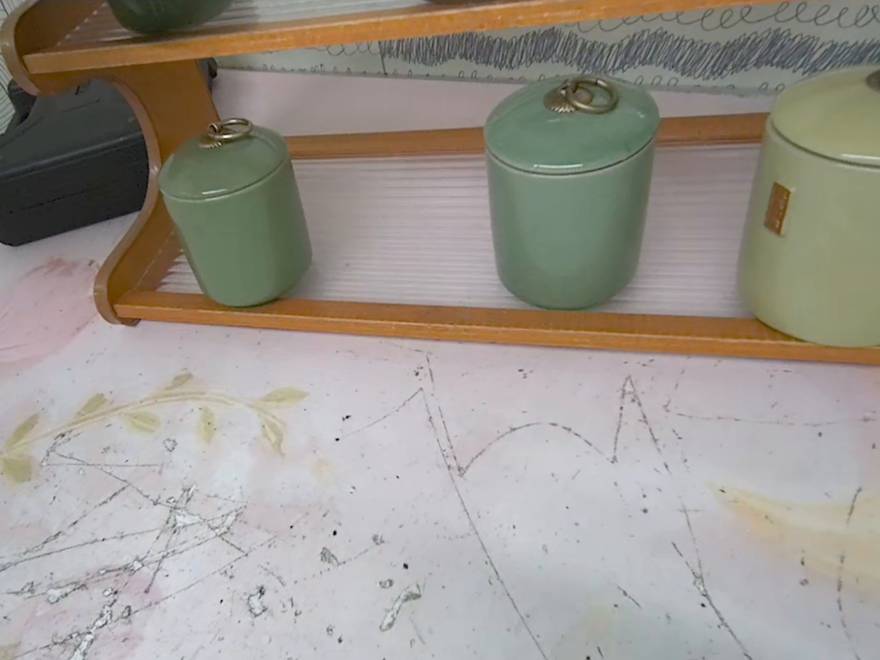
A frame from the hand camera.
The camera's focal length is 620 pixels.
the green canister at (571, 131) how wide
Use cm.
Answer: ~7.5 centimeters
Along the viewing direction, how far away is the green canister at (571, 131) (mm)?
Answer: ~279 millimeters
